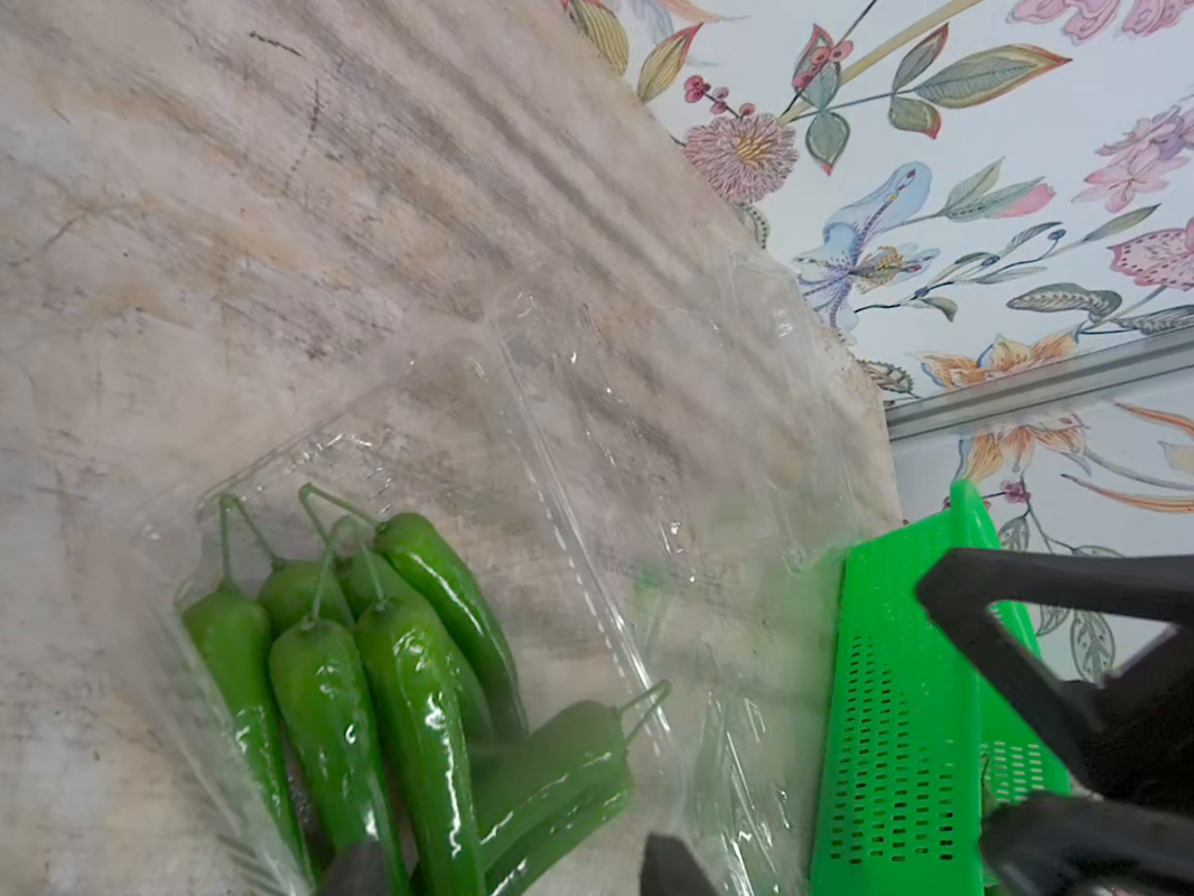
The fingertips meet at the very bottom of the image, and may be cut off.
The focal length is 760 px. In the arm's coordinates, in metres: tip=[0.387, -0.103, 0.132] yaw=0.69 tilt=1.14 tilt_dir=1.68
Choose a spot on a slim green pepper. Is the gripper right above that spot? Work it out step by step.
Slim green pepper: pixel (413, 548)
Going straight down, the gripper lands at: (103, 847)
Offset right in the image ≈ 0.057 m
Offset up in the image ≈ 0.071 m
Image right, in the arm's axes = (cos(yaw), sin(yaw)) = (cos(0.69), sin(0.69)) = (0.771, 0.637)
Image up, in the arm's axes = (-sin(yaw), cos(yaw)) = (-0.637, 0.771)
Move = offset right × image right + offset up × image up = 0.057 × (0.771, 0.637) + 0.071 × (-0.637, 0.771) = (-0.001, 0.091) m
Target = tip + move = (0.387, -0.103) + (-0.001, 0.091) = (0.386, -0.012) m
Length of the move = √((-0.001)² + 0.091²) = 0.091 m
Lined up (within 0.02 m)? 0.091 ≥ 0.02, so no
